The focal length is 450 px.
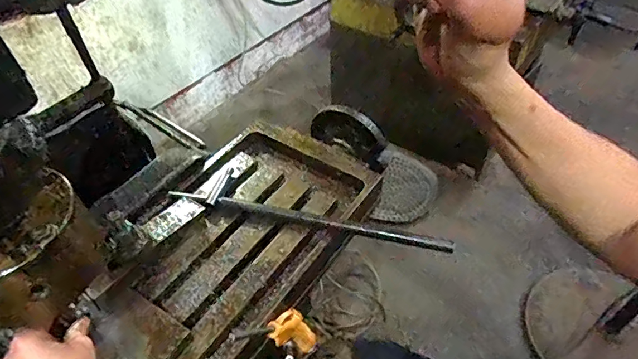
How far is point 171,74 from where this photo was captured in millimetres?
1886

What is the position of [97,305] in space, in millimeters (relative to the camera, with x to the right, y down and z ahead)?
(-242, 138, 486)

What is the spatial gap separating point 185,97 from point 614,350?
1.853 m

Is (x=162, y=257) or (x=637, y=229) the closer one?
(x=637, y=229)

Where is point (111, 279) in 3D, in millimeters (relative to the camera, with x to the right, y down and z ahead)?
(-230, 111, 496)

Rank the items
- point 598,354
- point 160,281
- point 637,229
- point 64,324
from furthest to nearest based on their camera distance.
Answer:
1. point 598,354
2. point 160,281
3. point 64,324
4. point 637,229

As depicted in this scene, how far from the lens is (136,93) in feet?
5.861

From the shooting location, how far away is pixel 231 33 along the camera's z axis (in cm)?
206.2

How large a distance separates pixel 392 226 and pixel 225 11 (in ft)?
3.905

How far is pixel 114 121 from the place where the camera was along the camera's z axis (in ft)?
2.463

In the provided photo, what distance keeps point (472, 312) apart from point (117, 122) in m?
1.199

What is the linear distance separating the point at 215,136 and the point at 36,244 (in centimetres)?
186.8

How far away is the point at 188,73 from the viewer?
196.2 cm

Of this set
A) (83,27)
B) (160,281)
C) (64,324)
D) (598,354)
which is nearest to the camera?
(64,324)

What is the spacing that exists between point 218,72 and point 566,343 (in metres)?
1.756

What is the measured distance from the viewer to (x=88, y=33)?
1532mm

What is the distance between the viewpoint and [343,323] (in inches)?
54.61

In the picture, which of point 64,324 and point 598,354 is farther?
point 598,354

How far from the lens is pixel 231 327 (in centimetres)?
51.0

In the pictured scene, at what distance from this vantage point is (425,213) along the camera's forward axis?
1.768m

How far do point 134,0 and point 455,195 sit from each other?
141.6 cm

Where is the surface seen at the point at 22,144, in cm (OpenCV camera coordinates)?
(-22.2, -2.6, 33.3)

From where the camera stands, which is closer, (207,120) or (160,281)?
(160,281)
